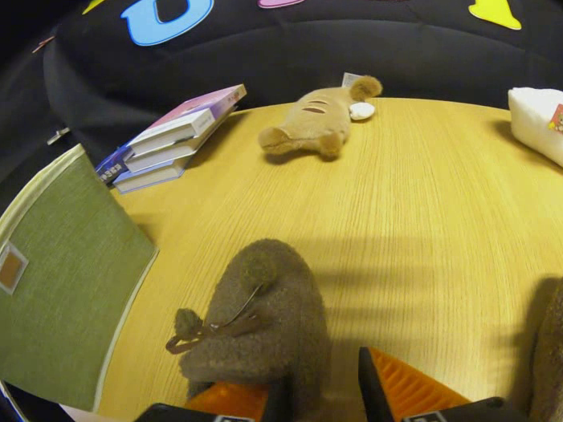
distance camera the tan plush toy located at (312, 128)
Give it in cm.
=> Around 34 cm.
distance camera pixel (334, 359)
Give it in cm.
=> Around 15 cm.
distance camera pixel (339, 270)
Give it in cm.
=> Around 21 cm.
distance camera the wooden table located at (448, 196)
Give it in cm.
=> Around 24 cm.
